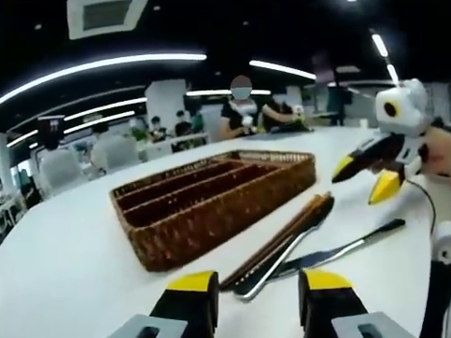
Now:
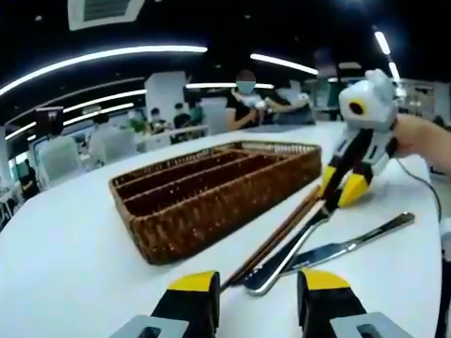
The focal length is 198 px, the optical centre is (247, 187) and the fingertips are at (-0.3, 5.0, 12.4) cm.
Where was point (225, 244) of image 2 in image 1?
[218, 252]
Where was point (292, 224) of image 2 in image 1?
[283, 231]
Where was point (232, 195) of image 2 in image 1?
[226, 206]
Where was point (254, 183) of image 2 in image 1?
[247, 193]
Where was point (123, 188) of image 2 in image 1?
[123, 199]
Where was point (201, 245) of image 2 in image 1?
[196, 253]
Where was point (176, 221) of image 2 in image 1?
[172, 232]
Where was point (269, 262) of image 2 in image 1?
[259, 269]
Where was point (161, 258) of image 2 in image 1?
[158, 265]
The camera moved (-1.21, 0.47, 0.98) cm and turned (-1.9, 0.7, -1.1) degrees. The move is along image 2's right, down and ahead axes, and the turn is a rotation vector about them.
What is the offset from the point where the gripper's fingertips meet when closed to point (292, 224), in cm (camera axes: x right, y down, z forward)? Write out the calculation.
Match in image 1: (283, 231)
Lens distortion: small
With the camera's turn undone = (283, 231) rotated by (1.9, -0.7, 1.1) degrees = (279, 225)
Parallax in x = 279 - 292 = -13 px
Pixels from centre = 279 - 247 = 32 px
Depth = (focal length * move right - pixels from centre * move ahead) / parallax = (198 * (-1.21) - 32 * 0.98) / (-13) = (-239.58 - 31.36) / (-13) = -270.94 / (-13) = 20.8 cm
Right of the camera = (x - centre x) * depth / focal length = (292 - 247) * 20.8 / 198 = 4.7 cm
Down from the camera = (y - centre y) * depth / focal length = (224 - 187) * 20.8 / 198 = 3.9 cm
Offset = (right, down, depth) - fingertips = (4.7, 3.9, 20.8) - (-0.3, 5.0, 12.4) = (5.0, -1.1, 8.4) cm
Between the fingers? no
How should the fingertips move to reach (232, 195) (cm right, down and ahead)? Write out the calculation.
Match in image 1: (226, 206)
Lens distortion: too large to triangulate
Depth by eye: about 22.0 cm
Right of the camera = (x - centre x) * depth / focal length = (232 - 247) * 22.0 / 198 = -1.7 cm
Down from the camera = (y - centre y) * depth / focal length = (195 - 187) * 22.0 / 198 = 0.9 cm
Offset = (right, down, depth) - fingertips = (-1.7, 0.9, 22.0) - (-0.3, 5.0, 12.4) = (-1.4, -4.1, 9.6) cm
Between the fingers? no
